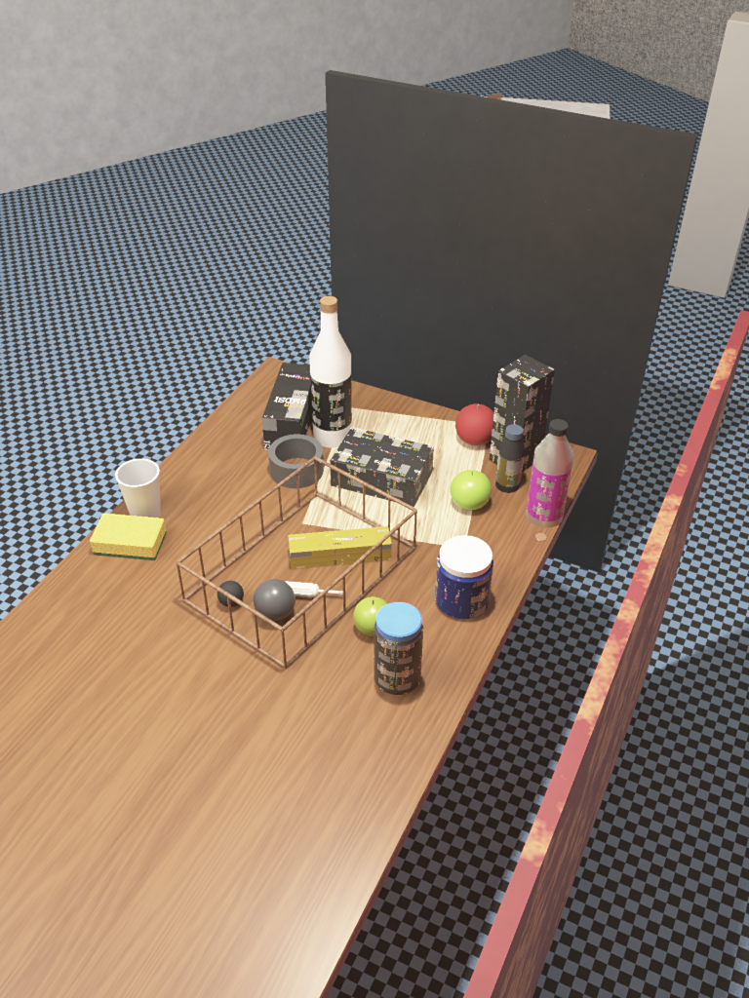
1. Measure the straight-line distance from point 322,586 to the box at 522,404.
A. 0.48 m
B. 0.32 m
A.
2. 4 m — is the screwdriver at 308,590 closer than that to the camera?
A. No
B. Yes
B.
3. hey which is further back, point 162,330 or point 295,554
A. point 162,330
B. point 295,554
A.
4. Estimate the camera's range to the bottle at 510,460.
A. 3.17 m
B. 0.99 m
C. 5.68 m
D. 1.77 m
D.
5. Distance of the box at 522,404 from the lens?
A. 1.05 m
B. 1.75 m
B.
